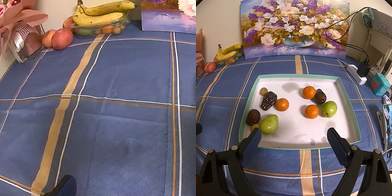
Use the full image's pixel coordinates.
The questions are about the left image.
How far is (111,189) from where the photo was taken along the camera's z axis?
7.65 inches

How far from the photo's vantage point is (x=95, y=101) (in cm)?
30.8

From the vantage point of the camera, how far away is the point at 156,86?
29.0 centimetres

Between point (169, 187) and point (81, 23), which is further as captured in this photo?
point (81, 23)

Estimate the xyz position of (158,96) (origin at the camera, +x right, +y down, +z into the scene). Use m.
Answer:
(0.113, -0.006, 0.273)

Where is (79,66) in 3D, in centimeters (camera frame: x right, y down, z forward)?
(-5.0, -8.3, 40.0)

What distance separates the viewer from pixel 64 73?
1.320 feet

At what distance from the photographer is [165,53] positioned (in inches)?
13.61

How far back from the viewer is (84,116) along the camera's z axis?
0.29 m

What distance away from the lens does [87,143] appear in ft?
0.84

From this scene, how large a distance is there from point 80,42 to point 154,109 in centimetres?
36.3

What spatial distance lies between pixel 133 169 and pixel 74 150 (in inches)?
4.25

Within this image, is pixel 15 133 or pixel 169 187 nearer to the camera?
pixel 169 187

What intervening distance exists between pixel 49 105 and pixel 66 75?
0.317 feet

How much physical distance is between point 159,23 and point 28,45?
45.0 cm

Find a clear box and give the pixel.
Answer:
[97,30]

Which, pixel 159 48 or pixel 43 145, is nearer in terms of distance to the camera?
pixel 43 145

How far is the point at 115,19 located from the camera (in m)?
0.44

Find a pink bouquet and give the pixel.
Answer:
(9, 15)
